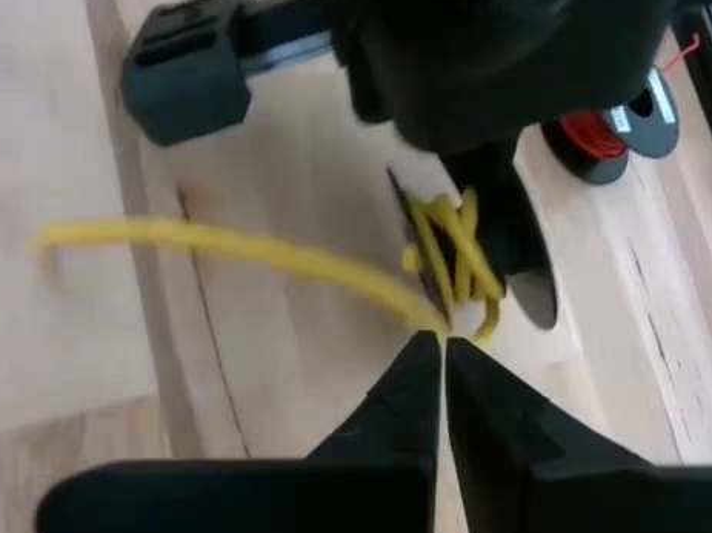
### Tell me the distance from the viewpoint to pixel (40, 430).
Roughly 13.8 cm from the viewpoint.

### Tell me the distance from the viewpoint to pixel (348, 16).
Roughly 13.1 cm from the viewpoint.

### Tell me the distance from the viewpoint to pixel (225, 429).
Roughly 15.5 cm from the viewpoint.

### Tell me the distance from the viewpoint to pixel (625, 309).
Roughly 24.1 cm from the viewpoint.

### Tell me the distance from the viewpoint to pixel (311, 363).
Roughly 17.1 cm from the viewpoint.

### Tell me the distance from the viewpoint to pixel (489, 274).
Roughly 14.9 cm from the viewpoint.

